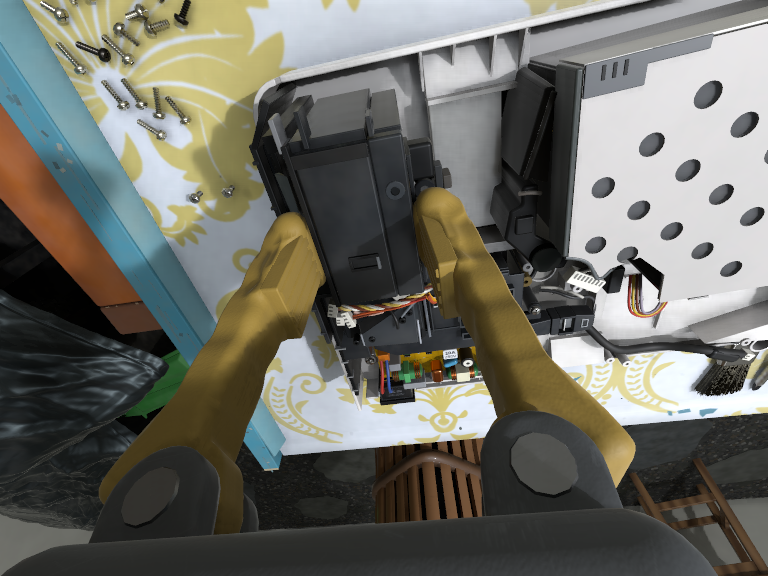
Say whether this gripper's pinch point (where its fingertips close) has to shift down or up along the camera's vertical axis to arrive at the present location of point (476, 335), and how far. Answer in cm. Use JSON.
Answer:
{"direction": "down", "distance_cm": 3.0}

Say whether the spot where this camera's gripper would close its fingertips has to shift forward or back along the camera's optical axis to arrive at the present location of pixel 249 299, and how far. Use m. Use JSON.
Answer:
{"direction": "back", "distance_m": 0.033}

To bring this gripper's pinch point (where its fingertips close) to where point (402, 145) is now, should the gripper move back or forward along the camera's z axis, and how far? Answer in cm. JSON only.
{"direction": "back", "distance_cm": 2.5}

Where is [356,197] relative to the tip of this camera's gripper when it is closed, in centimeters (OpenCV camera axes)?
(-0.3, -1.1, -1.7)

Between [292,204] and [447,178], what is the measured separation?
59 millimetres

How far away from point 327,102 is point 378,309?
89 millimetres

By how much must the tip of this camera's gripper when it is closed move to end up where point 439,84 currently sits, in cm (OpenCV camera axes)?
(3.1, -7.1, 2.5)

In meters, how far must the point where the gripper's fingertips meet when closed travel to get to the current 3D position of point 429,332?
0.095

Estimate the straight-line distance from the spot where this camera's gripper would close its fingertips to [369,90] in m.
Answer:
0.069

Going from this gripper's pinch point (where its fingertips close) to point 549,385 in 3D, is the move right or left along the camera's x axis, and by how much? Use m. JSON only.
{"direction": "right", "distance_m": 0.036}

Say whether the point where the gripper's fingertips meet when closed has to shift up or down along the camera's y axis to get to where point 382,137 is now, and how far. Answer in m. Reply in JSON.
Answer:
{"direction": "up", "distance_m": 0.026}

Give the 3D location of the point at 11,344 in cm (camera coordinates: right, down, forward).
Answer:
(-41.4, 6.3, 39.9)

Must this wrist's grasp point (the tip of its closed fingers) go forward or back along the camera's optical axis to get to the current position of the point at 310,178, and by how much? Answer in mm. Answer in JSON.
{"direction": "back", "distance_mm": 21}

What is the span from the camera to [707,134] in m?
0.117

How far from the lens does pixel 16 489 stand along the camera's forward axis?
2.458 feet

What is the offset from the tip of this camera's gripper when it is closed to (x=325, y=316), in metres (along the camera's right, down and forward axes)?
(-0.026, 0.035, 0.062)

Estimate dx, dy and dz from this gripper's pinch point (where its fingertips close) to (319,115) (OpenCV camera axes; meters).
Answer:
(-0.017, -0.044, -0.003)

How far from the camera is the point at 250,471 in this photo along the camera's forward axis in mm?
1793

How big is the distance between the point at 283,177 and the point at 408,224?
0.046 m

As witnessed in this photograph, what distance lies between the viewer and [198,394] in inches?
3.11
